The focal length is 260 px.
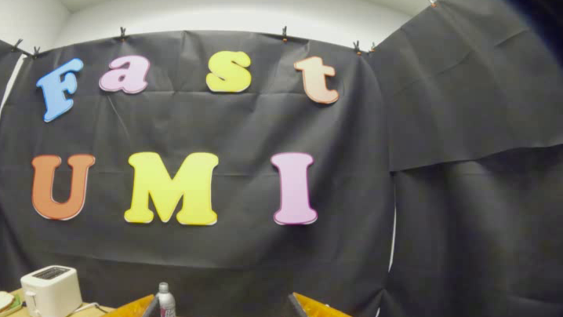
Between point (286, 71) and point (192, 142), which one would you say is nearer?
point (192, 142)

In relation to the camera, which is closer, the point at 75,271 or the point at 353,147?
the point at 75,271

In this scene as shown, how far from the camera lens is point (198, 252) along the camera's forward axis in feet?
2.729

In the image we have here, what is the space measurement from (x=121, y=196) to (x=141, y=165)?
0.521 feet

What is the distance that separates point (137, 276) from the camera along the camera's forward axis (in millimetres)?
734

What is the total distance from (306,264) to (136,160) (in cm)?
82.2

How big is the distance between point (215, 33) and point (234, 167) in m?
0.843

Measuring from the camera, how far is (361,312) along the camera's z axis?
2.868 feet

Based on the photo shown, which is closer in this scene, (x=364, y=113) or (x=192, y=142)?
(x=192, y=142)

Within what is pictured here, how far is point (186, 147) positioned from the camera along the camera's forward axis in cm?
95.9

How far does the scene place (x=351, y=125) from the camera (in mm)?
1135

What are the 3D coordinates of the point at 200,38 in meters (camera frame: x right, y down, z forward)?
(-0.365, -0.727, 1.130)

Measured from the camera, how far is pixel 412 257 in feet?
2.740

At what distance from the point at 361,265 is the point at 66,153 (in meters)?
1.375

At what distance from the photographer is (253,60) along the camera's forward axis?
3.837ft

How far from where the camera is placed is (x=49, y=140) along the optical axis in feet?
2.536

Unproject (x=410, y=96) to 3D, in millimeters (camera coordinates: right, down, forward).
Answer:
(592, -333, 994)

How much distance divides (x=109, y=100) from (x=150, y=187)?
1.701 ft

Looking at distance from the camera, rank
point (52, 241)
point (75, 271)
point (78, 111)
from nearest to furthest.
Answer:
point (75, 271) < point (52, 241) < point (78, 111)

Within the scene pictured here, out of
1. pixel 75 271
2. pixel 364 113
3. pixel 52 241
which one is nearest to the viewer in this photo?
pixel 75 271

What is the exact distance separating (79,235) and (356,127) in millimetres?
1308

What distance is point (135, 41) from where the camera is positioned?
1047 mm

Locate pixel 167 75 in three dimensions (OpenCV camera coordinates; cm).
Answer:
(-49.3, -46.0, 103.1)
